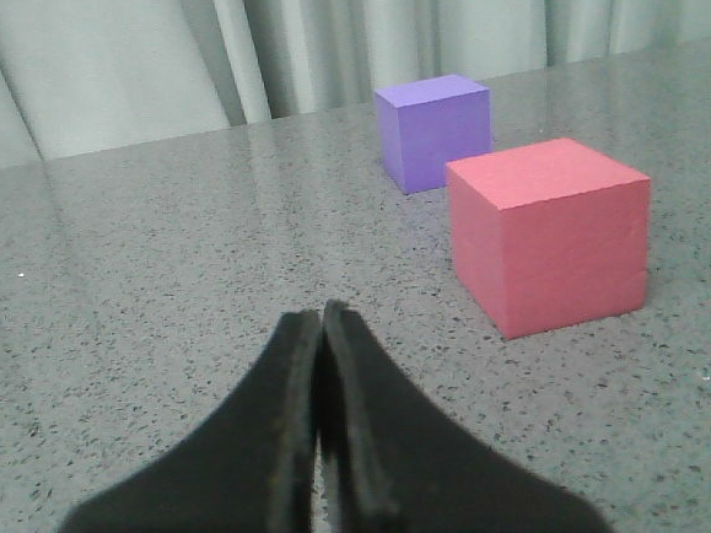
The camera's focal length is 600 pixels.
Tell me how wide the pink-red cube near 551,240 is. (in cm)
Something like 8.5 cm.
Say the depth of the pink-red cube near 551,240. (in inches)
Approximately 9.0 in.
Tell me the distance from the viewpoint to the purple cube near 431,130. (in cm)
Maybe 38.2 cm.
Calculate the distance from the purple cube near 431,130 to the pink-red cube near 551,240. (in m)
0.166 m or so.
